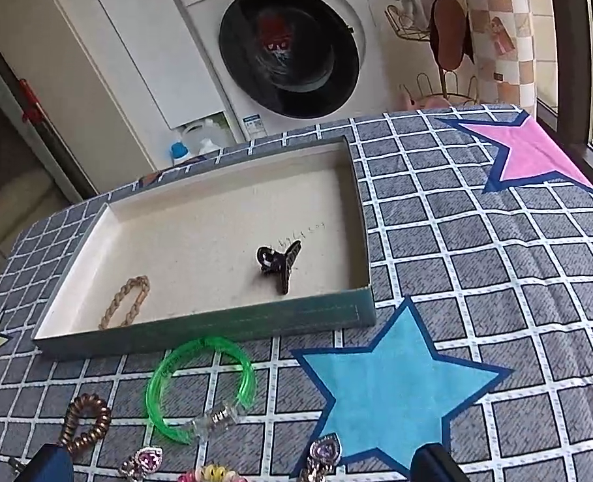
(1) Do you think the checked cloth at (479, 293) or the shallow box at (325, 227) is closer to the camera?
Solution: the checked cloth
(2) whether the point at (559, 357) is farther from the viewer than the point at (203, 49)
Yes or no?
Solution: no
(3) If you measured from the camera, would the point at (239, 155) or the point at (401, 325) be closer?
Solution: the point at (401, 325)
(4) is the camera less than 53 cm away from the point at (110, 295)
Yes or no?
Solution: yes
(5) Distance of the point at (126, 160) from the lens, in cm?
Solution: 122.7 cm
